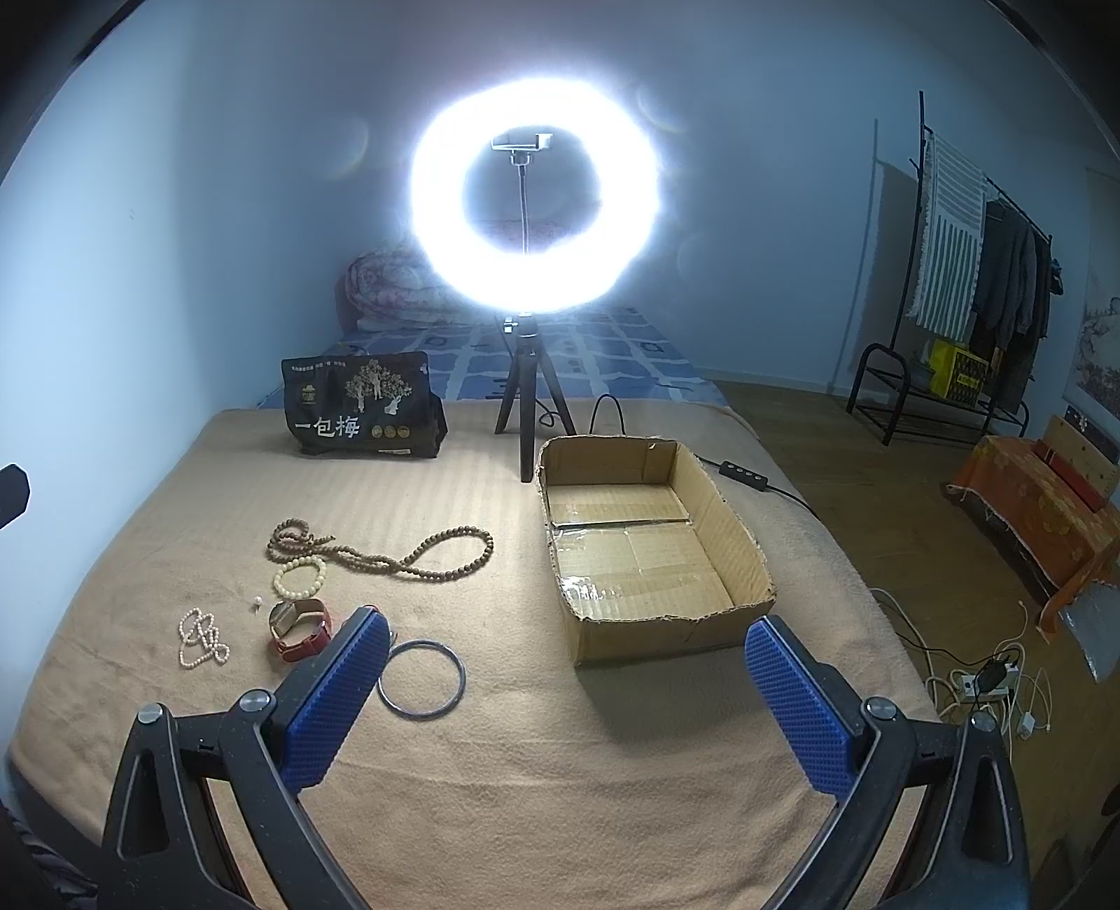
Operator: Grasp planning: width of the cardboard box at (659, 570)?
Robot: 18.8 centimeters
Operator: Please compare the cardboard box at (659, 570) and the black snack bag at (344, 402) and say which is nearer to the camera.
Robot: the cardboard box
